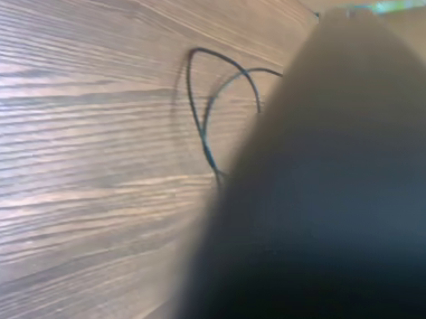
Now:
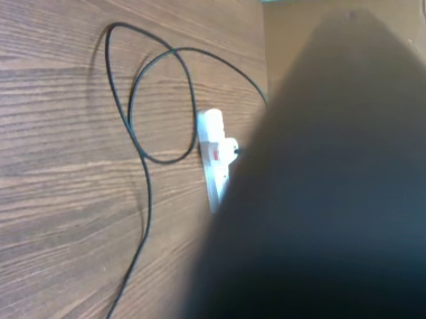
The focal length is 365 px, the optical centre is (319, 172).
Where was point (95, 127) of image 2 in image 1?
[175, 143]
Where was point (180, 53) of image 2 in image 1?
[250, 73]
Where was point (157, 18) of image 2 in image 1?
[231, 42]
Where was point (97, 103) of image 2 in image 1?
[178, 121]
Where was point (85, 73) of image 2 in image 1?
[169, 94]
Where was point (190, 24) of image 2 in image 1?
[260, 46]
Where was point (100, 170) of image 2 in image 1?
[177, 184]
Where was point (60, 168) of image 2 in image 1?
[145, 181]
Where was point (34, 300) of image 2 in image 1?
[118, 303]
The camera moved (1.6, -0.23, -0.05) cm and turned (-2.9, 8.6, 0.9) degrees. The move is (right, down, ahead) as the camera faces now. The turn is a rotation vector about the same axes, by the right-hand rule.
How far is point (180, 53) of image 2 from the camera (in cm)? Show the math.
Match in image 1: (250, 73)
Lens distortion: small
Without the rotation = (250, 73) rotated by (2.9, -8.6, -0.9) degrees = (188, 50)
Disparity in x = 188 - 180 = 8 px, too small to triangulate
Estimated depth ≈ 64.3 cm
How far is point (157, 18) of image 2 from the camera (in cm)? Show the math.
Match in image 1: (231, 42)
Lens distortion: small
Without the rotation = (231, 42) rotated by (2.9, -8.6, -0.9) degrees = (166, 15)
Disparity in x = 166 - 157 = 9 px, too small to triangulate
Estimated depth ≈ 58.3 cm
